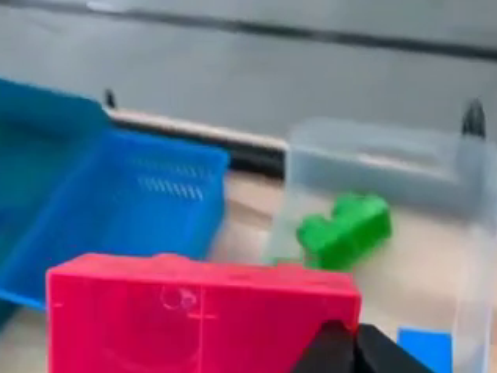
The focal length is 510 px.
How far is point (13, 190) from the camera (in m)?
0.454
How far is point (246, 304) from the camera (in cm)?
10.3
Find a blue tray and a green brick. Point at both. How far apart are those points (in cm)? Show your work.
Blue tray: pixel (137, 206), depth ≈ 42.4 cm
Green brick: pixel (339, 239), depth ≈ 34.8 cm
Difference across the image ≈ 16.6 cm
Depth difference = 42.4 − 34.8 = 7.6 cm
Total distance = √(difference across the image² + depth difference²) = √(16.6² + 7.6²) = 18.3 cm
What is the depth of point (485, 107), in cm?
165.6
